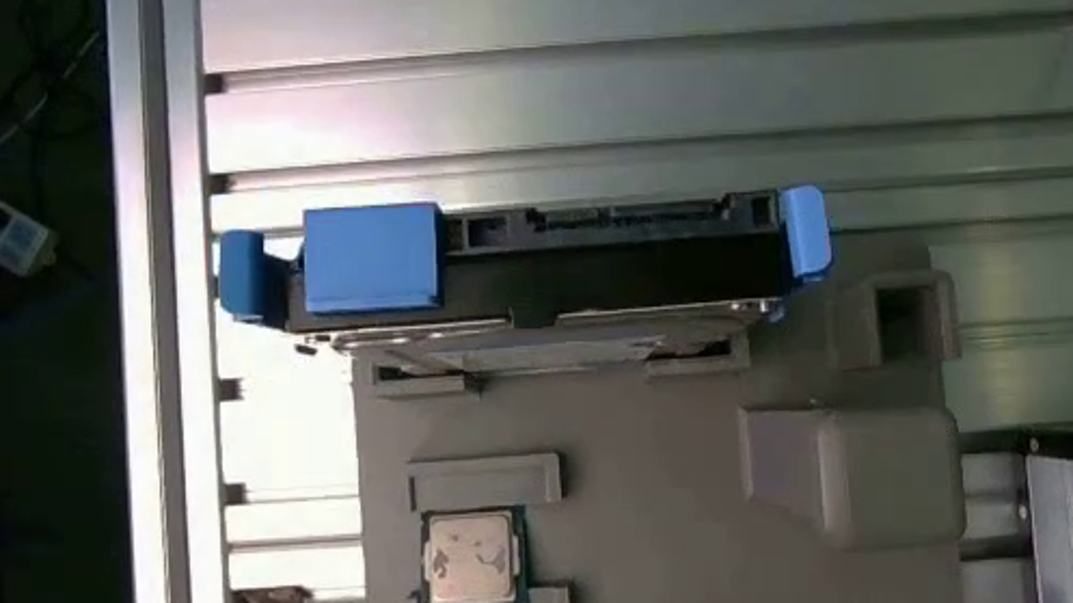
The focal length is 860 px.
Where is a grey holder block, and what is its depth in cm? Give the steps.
Location: (456, 485)
Opposite edges: (406, 488), (559, 477)
Apparent size = √((559 - 406)² + (488 - 477)²) = 153 px
Actual size ≈ 5.5 cm
Distance = focal length × actual size / apparent size = 860 × 5.5 / 153 = 30.9 cm
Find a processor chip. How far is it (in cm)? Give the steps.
Location: (469, 545)
Opposite edges: (423, 562), (518, 557)
Apparent size = √((518 - 423)² + (562 - 557)²) = 95 px
Actual size ≈ 3.4 cm
Distance = focal length × actual size / apparent size = 860 × 3.4 / 95 = 30.8 cm
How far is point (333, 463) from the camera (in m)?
0.321
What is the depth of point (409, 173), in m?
0.326
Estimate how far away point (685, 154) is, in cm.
32.5
